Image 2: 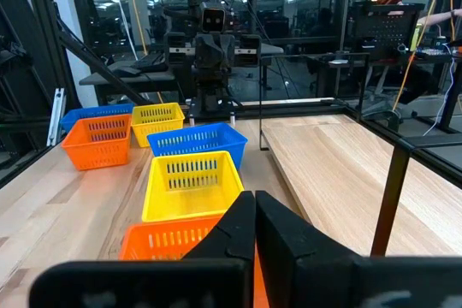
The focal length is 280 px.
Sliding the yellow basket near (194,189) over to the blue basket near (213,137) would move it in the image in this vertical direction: up.
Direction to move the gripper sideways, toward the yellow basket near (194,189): left.
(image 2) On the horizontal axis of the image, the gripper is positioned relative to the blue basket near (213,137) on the right.
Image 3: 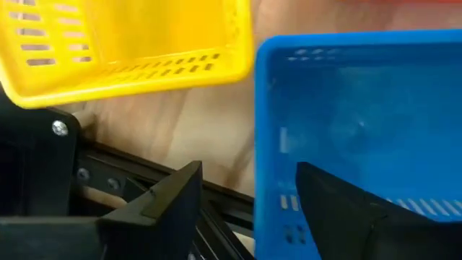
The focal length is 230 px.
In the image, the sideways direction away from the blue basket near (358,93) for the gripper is left.
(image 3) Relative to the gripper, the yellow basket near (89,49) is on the left.
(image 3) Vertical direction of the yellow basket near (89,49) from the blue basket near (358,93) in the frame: up
